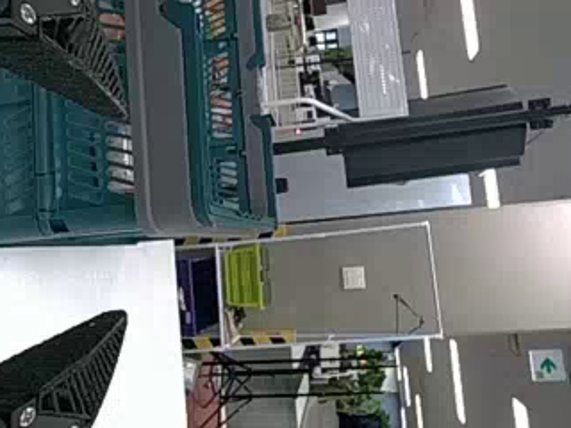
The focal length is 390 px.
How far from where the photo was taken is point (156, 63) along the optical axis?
305 millimetres

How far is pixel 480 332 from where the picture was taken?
216.1 centimetres

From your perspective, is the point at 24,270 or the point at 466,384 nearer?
the point at 24,270

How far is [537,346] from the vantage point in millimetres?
3289

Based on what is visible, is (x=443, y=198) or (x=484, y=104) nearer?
(x=484, y=104)

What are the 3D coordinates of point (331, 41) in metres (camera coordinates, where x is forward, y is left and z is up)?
(8.699, -1.020, 3.882)

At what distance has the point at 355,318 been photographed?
2.264 m

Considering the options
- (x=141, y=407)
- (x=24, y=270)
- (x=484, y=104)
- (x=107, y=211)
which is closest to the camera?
(x=107, y=211)

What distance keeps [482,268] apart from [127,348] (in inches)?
81.24

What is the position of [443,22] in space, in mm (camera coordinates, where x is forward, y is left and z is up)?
(5038, -2059, 2506)

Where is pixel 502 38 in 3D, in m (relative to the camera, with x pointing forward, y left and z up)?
(3.601, -2.020, 1.640)

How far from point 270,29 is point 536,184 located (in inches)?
97.33

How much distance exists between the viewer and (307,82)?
9.126m

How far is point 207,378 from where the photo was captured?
9.472 ft

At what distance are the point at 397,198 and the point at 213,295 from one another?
120.2cm

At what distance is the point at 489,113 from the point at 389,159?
407mm

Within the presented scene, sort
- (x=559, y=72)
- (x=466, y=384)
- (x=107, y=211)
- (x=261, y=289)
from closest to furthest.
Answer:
(x=107, y=211)
(x=261, y=289)
(x=559, y=72)
(x=466, y=384)

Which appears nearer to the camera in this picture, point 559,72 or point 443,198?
point 443,198

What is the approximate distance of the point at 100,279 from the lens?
0.550 metres

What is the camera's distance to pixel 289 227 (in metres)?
2.399

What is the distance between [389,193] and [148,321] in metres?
1.865

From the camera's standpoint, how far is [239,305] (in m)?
2.059

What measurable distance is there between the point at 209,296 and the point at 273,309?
433mm
